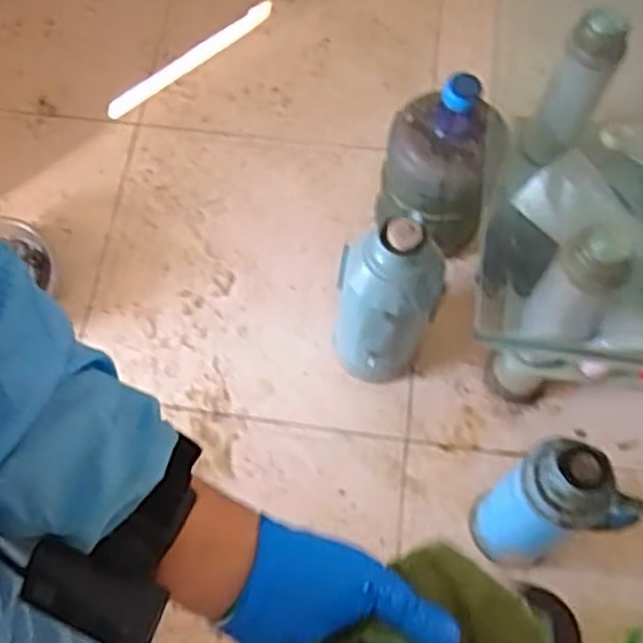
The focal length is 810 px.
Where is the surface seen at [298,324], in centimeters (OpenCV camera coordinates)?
(-4.7, 0.5, 155.4)

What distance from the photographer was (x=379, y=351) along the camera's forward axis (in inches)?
55.37

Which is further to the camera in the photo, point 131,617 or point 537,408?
point 537,408

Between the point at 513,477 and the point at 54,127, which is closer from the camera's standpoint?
the point at 513,477

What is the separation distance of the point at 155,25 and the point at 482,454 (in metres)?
1.284

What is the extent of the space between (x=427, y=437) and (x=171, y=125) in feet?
2.825

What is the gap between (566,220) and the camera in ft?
4.673

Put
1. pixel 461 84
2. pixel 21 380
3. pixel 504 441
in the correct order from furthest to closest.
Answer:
1. pixel 504 441
2. pixel 461 84
3. pixel 21 380

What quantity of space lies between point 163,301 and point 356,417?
439mm

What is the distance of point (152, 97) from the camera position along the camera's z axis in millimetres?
1783

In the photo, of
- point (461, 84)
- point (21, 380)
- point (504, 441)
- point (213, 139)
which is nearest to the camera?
point (21, 380)

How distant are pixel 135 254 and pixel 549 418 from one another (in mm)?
850

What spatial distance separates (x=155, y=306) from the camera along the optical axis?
5.160 feet

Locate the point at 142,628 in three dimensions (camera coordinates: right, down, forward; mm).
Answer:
(-84, 144, 375)

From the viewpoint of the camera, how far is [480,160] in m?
1.417

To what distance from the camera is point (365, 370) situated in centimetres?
145.9

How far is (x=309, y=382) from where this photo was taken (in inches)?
59.54

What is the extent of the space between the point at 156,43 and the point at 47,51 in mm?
260

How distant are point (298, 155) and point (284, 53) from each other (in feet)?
1.007

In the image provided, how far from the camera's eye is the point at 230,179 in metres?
1.709

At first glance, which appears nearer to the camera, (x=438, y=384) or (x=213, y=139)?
(x=438, y=384)

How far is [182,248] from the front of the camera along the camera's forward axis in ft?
5.333

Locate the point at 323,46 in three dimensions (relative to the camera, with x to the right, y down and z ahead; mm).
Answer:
(1, -645, 1913)
